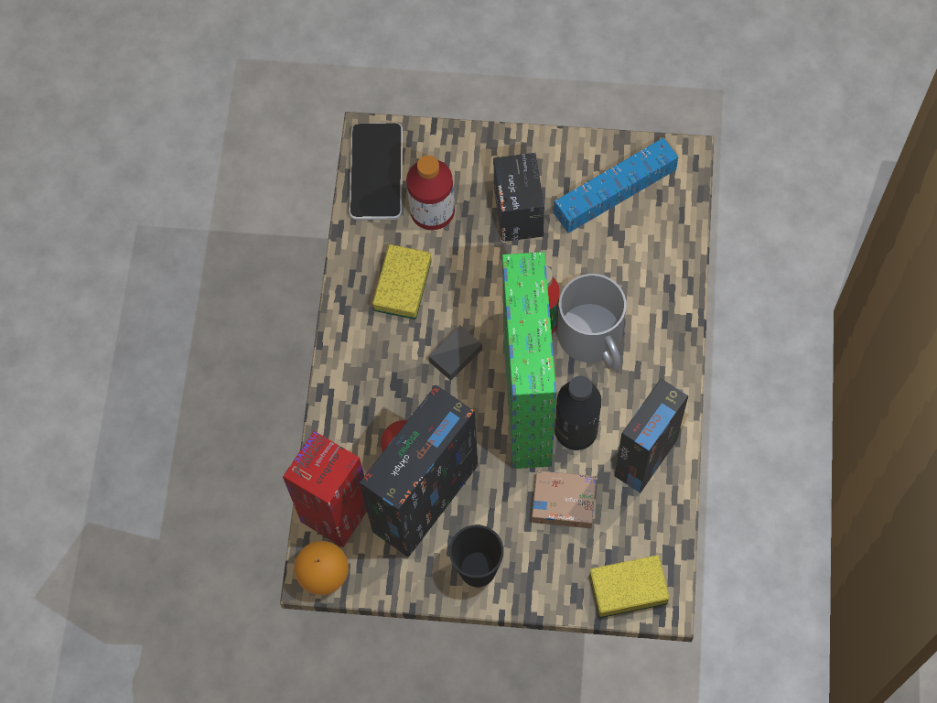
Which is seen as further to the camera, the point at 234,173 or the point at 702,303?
the point at 234,173

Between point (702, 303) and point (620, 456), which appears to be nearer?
point (620, 456)

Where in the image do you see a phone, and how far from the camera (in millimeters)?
[376, 171], 2545 millimeters

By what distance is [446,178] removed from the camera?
2428 millimetres

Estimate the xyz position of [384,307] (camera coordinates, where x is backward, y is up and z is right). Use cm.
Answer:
(-244.6, 6.2, -11.8)

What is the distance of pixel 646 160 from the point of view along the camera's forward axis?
250.5 cm

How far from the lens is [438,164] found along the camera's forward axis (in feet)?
7.88

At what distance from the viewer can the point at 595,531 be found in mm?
2341

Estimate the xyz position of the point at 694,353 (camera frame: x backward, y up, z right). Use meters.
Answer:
(-2.434, -0.003, 0.316)

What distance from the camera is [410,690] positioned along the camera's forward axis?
2.89 metres

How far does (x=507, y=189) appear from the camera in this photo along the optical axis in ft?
7.97

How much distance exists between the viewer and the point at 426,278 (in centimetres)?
248.6

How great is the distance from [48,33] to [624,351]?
1.54 metres

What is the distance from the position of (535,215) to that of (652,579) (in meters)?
0.54

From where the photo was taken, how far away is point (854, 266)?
2934mm

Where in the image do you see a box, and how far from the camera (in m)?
(327,488), 2.163 m

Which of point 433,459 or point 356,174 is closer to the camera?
point 433,459

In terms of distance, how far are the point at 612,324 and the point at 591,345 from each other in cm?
8.8

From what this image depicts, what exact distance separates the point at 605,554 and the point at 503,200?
1.667 ft
